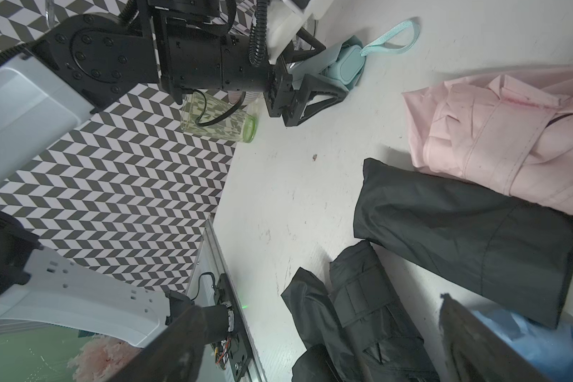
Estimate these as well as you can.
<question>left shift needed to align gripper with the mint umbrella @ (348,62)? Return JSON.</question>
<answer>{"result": false}</answer>
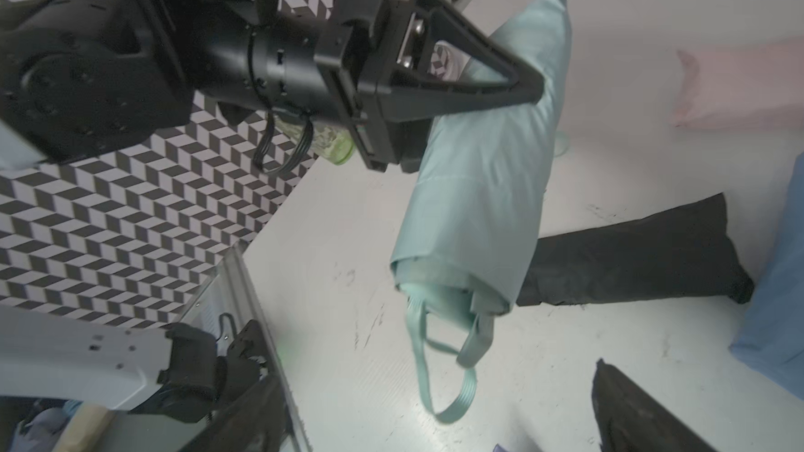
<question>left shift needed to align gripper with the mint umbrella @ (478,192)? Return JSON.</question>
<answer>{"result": false}</answer>
